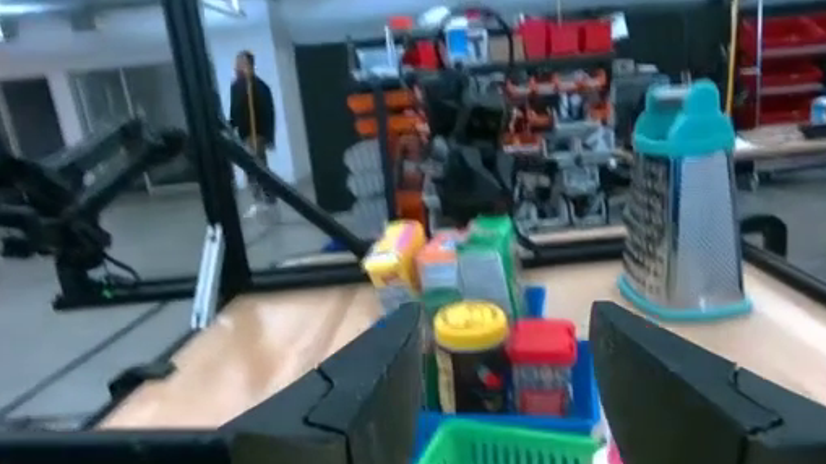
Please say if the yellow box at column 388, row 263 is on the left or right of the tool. Left.
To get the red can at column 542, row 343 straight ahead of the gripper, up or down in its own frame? Down.
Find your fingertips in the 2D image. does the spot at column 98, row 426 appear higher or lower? Lower.
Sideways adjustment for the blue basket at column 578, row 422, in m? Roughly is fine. Right: 0.06 m.
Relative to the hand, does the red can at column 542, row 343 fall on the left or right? Right.
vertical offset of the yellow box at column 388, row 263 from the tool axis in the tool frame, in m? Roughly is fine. Down: 0.12 m.
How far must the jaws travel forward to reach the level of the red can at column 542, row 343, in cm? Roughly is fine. 22 cm.
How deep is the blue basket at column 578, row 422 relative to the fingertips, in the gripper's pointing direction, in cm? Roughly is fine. 16 cm.
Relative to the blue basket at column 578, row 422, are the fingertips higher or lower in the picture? Higher.
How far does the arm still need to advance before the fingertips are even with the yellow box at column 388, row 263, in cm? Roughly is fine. 32 cm.
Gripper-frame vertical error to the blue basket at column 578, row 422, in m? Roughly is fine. Down: 0.16 m.
